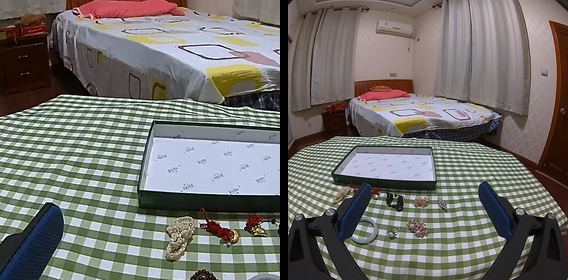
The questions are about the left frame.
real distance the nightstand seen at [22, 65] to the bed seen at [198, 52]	166.3cm
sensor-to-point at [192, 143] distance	52.6cm
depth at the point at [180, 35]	122.4cm
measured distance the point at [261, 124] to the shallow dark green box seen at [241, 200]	28.3cm
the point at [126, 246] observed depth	32.5cm
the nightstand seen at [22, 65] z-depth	205.2cm
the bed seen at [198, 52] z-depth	92.1cm
